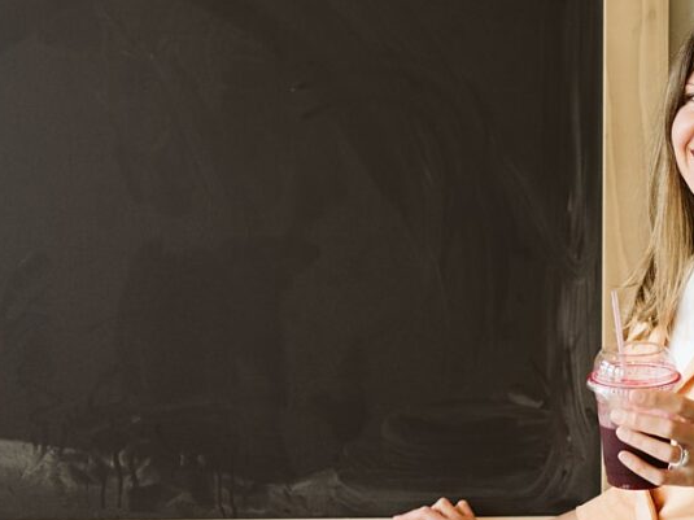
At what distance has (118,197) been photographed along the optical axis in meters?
1.53

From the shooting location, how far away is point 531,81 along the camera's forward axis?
4.91 feet

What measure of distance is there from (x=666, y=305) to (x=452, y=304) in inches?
14.5

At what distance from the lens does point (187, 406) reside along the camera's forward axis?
153 cm

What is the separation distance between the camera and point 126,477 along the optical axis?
1545 mm

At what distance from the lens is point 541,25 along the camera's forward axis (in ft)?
4.90

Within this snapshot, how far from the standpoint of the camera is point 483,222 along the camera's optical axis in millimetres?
1505

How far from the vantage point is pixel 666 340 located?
4.22ft

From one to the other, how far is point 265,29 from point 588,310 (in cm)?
73

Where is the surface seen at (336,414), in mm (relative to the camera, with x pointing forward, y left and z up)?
(1525, 15, -262)

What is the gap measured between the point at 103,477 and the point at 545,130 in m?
0.95

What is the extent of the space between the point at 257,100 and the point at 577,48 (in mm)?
551

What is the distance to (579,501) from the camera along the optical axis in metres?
1.51

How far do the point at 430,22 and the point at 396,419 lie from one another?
0.68 metres

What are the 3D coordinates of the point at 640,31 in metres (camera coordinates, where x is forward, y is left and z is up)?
(1.46, -0.50, 0.39)

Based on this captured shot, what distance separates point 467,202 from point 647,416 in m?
0.63

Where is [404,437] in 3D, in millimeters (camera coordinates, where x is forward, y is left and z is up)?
(1522, -99, -303)

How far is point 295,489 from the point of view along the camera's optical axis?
154 centimetres
